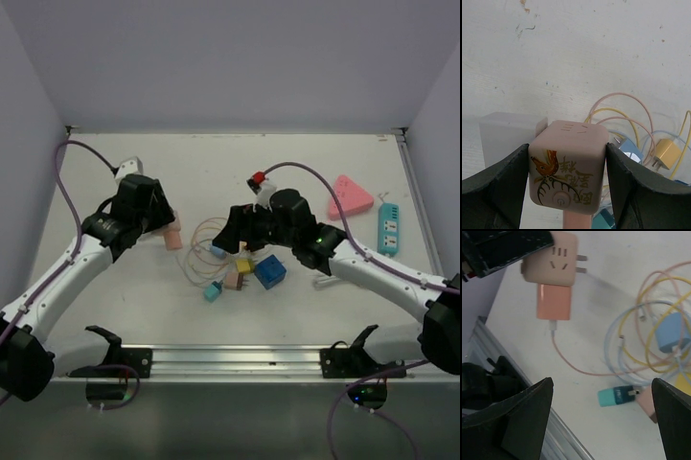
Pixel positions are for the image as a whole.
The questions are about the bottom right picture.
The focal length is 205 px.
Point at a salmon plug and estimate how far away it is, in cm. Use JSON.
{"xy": [553, 301], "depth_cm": 24.4}
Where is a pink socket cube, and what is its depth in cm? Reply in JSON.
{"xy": [548, 258], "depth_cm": 21.7}
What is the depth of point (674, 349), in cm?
27.5
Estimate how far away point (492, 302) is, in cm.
63.5
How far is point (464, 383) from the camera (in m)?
0.377
